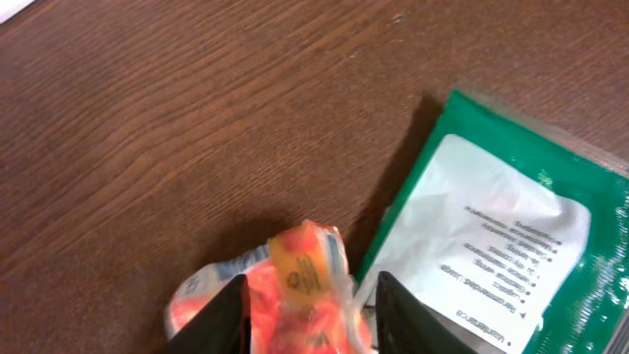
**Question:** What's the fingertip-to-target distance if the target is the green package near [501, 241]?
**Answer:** 7.4 centimeters

